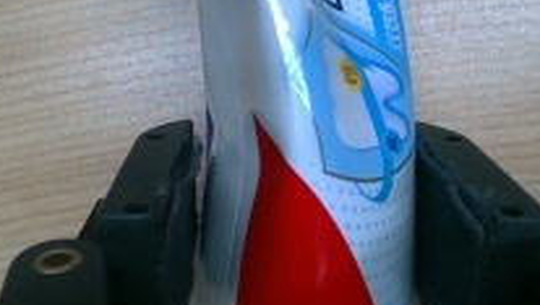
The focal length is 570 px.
Input: Camera distance of pixel (105,84)? Measure in cm. No need to be exact. Say it as you would aloud.
Output: Twelve centimetres
Input: Estimate the camera's range to pixel (470,95). Measure in cm. No need to be exact. Say it as you would aloud.
Output: Eleven centimetres
Input: How far is pixel (280,32) from where the picture was taken? Measure in cm. No need to be exact. Say it as you would aloud.
Output: Eight centimetres
Input: Report the depth value at pixel (410,149). Measure in cm. No need to be exact. Say it as you would aloud.
Output: Eight centimetres
Input: I need to know if pixel (48,186) is closer than 6 centimetres to the camera. Reply YES or NO.
Output: NO
Input: What is the distance between the camera and pixel (50,71)? Measure in cm. No need to be exact. Say it as you would aloud.
Output: Twelve centimetres
Input: Determine whether pixel (468,24) is positioned at a distance of less than 6.7 centimetres from the camera. Reply YES or NO.
Output: NO
